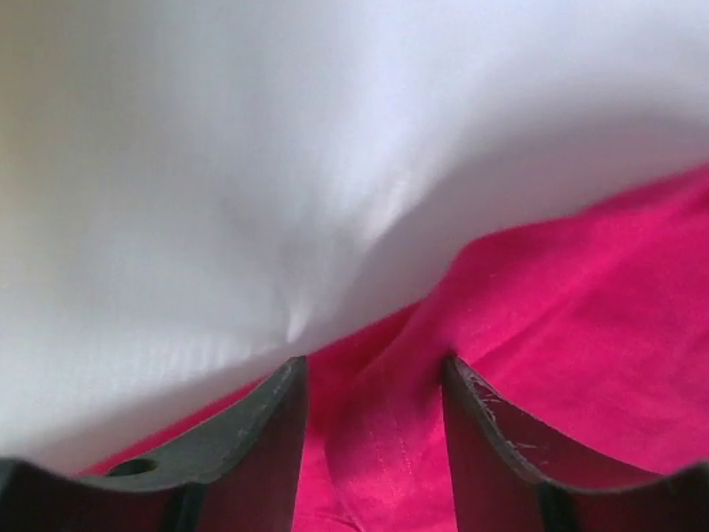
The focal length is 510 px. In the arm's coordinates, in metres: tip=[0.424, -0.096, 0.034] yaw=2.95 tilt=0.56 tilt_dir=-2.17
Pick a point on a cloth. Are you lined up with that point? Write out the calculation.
Cloth: pixel (637, 320)
Spot straight below the gripper: (359, 346)
Gap right in the picture ≈ 0.103 m
Gap up in the picture ≈ -0.001 m
Picture right, in the arm's axes = (cos(yaw), sin(yaw)) = (cos(2.95), sin(2.95)) = (-0.982, 0.190)
Picture up, in the arm's axes = (-sin(yaw), cos(yaw)) = (-0.190, -0.982)
Move = gap right × picture right + gap up × picture up = 0.103 × (-0.982, 0.190) + (-0.001) × (-0.190, -0.982) = (-0.101, 0.021) m
Target = tip + move = (0.424, -0.096) + (-0.101, 0.021) = (0.323, -0.075) m
Distance to move = √((-0.101)² + 0.021²) = 0.103 m
Lined up (within 0.02 m)? 0.103 ≥ 0.02, so no
